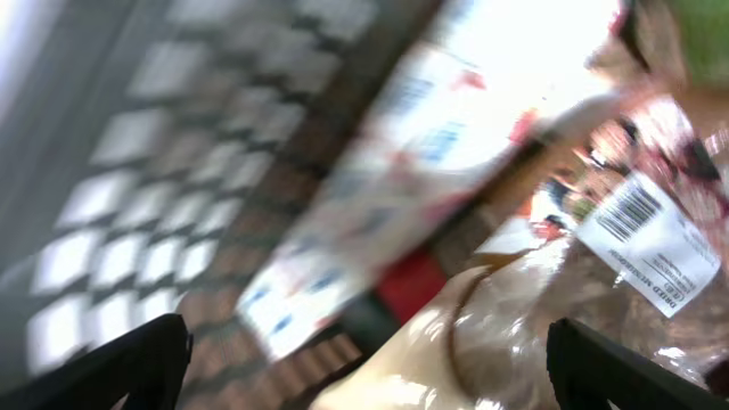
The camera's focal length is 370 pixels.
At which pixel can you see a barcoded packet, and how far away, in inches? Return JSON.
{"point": [649, 246], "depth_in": 6.3}
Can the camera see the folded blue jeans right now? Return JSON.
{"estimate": false}
